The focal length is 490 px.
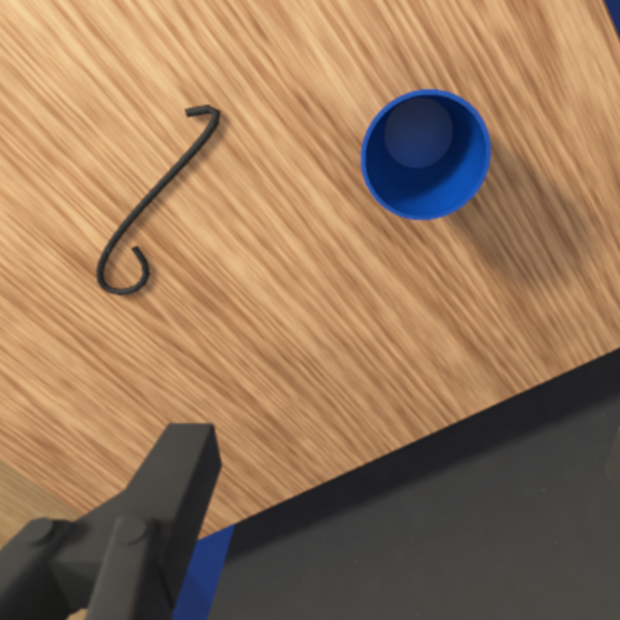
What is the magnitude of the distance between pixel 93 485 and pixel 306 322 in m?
0.398

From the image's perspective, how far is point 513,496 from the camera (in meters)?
0.583

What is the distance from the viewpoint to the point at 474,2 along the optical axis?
13.31 inches

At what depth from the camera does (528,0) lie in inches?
13.09

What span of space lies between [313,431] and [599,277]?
344 millimetres

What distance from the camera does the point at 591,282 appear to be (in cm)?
43.3

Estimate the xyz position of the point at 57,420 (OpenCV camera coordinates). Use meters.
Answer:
(-0.299, 0.133, 0.618)

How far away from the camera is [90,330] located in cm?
53.8

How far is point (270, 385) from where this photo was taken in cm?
54.7

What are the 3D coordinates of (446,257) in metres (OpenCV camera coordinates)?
(0.126, -0.047, 0.440)

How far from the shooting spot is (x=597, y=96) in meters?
0.356

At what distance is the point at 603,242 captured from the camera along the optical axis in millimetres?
412

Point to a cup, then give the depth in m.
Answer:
[425, 154], 0.393 m
